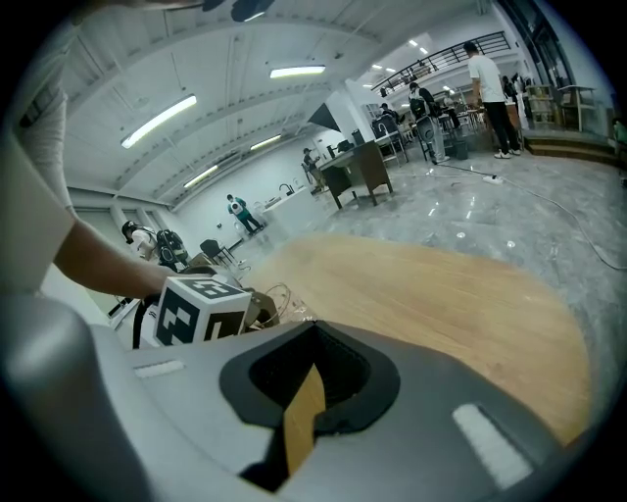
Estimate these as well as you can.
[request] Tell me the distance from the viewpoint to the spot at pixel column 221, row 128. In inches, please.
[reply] ~98 inches
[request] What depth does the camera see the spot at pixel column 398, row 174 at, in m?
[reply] ~2.36 metres
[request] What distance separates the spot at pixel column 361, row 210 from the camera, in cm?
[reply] ~183 centimetres
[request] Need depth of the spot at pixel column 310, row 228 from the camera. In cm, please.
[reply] ~228 centimetres
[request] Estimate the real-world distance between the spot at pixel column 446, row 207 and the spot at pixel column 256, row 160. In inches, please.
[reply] ~192 inches
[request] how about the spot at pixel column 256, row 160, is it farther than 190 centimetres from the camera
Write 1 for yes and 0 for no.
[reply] 1
